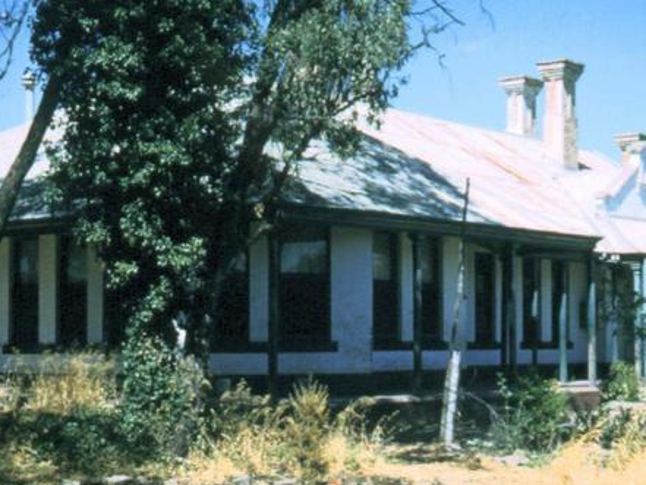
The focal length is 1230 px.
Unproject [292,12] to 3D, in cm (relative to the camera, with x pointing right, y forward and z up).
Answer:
(-38, 1515, 284)

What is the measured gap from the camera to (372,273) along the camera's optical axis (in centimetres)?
2120

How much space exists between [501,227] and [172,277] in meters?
8.00

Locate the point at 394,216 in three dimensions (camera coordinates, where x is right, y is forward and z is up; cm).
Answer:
(112, 1911, 41)

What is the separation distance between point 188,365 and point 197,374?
0.49 feet

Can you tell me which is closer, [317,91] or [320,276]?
[317,91]

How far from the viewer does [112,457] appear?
13584 mm

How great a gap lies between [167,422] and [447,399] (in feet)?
12.7

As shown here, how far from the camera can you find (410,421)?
61.5 ft

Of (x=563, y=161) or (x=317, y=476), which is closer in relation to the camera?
(x=317, y=476)

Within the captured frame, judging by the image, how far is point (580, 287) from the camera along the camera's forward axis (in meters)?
27.4

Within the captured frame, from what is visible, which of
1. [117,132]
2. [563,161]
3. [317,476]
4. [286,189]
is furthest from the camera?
[563,161]

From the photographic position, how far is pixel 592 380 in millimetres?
24133

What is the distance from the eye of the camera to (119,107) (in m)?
14.7

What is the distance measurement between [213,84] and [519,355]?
39.9 feet

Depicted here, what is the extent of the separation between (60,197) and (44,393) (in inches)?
104

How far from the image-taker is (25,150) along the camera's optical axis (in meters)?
17.1

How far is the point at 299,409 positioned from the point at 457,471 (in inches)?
156

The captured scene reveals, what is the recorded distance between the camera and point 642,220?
28802 mm

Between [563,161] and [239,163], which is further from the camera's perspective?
[563,161]

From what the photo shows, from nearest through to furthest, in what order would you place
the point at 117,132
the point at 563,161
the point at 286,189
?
the point at 117,132
the point at 286,189
the point at 563,161

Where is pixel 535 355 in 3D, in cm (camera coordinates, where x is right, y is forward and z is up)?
(430, 2464, -228)

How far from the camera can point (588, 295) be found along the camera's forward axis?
24634mm
